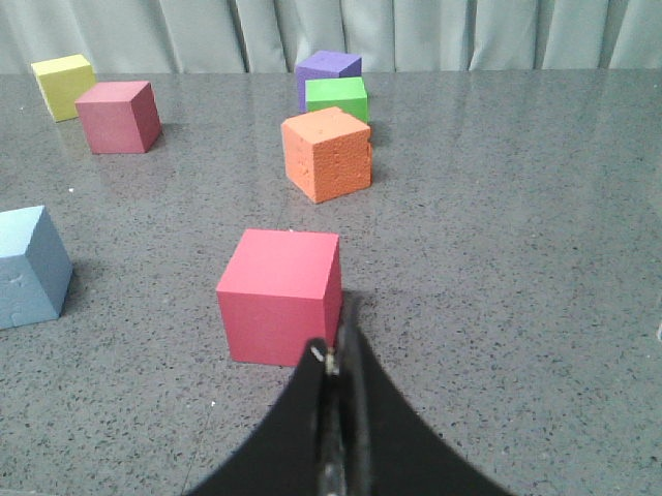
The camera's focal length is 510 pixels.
Looking at this photo, is the dented blue block located at <32, 264> farther from the camera than the red block located at <280, 295>? Format: JSON Answer: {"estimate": true}
Of the spot at <308, 131> and the spot at <89, 66>, which sits deeper in the scene? Format: JSON Answer: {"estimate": "spot at <89, 66>"}
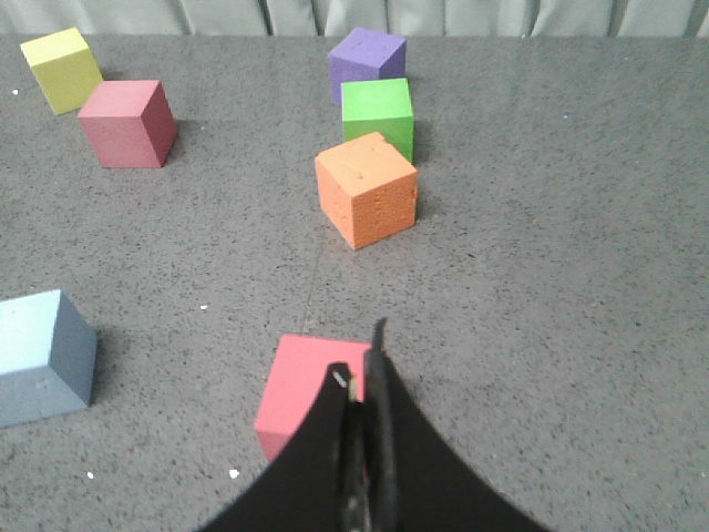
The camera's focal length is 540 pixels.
Looking at this photo, is the spot at <102, 108> farther from the camera than the blue block located at <39, 354>? Format: JSON Answer: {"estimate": true}
Of the spot at <166, 116> and the spot at <137, 510>, which sits deeper in the scene? Format: JSON Answer: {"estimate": "spot at <166, 116>"}
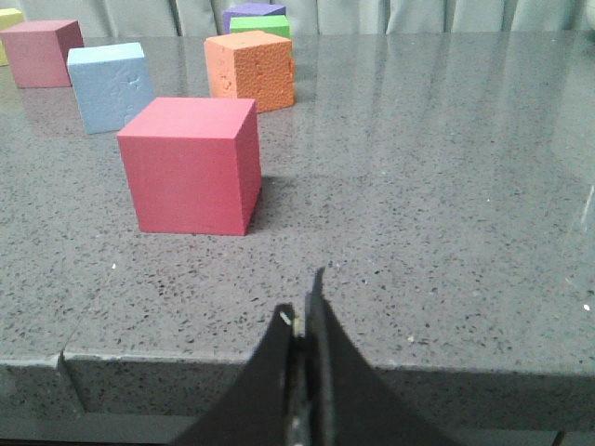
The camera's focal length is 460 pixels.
Looking at this photo, is the smoother block located at <112, 85> farther from the camera than the large red cube located at <193, 164>? Format: JSON Answer: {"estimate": true}
Of the spot at <490, 238> and the spot at <290, 390>, which sits deeper in the scene? Format: JSON Answer: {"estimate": "spot at <490, 238>"}
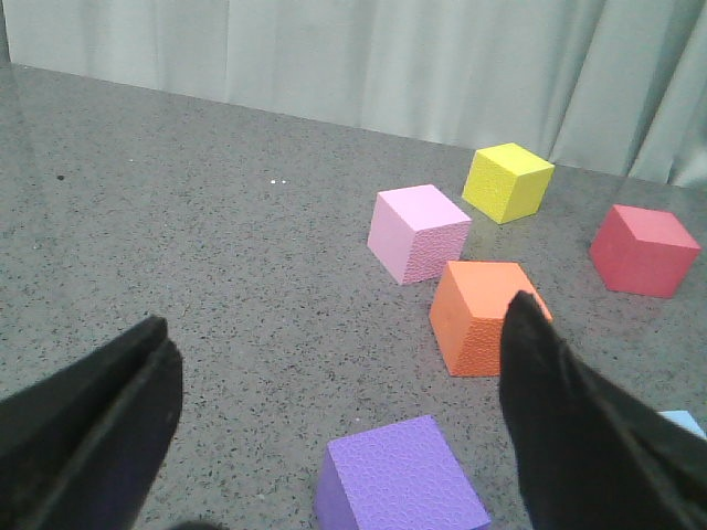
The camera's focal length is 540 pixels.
Looking at this photo, is the purple cube located at <398, 481> farther from the camera than the spot at <67, 385>? Format: JSON Answer: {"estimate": true}
Of the spot at <108, 87> and the spot at <361, 198>, which sits deeper in the scene? Format: JSON Answer: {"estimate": "spot at <108, 87>"}
